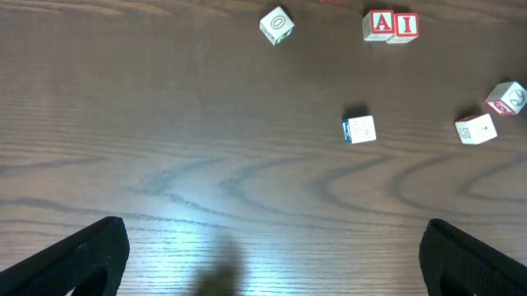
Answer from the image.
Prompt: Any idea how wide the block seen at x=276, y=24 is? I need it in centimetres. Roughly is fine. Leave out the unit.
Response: 3

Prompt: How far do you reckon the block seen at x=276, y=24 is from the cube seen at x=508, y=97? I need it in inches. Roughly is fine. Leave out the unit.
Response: 12

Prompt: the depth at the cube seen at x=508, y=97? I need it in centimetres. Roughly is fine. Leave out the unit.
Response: 40

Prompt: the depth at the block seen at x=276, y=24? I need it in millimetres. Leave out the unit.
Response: 381

